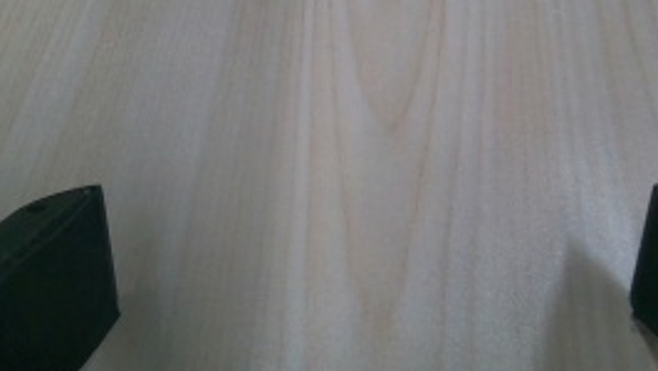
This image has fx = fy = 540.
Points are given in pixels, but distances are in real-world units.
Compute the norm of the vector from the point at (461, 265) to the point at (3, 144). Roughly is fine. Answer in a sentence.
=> As the crow flies, the point at (461, 265) to the point at (3, 144) is 4 in.
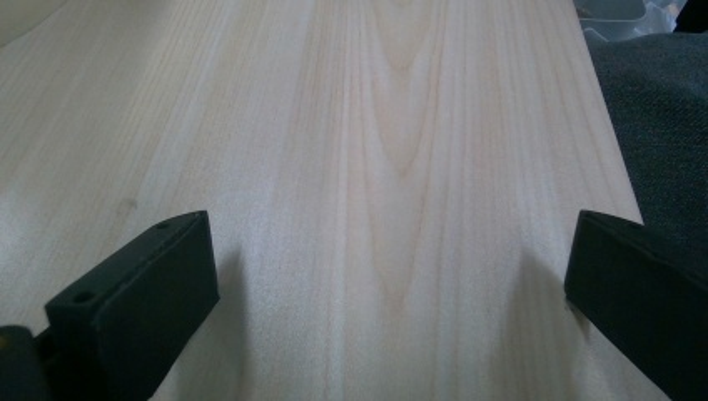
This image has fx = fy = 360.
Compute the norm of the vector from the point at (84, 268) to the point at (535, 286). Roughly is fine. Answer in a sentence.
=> As the crow flies, the point at (84, 268) to the point at (535, 286) is 5 in.
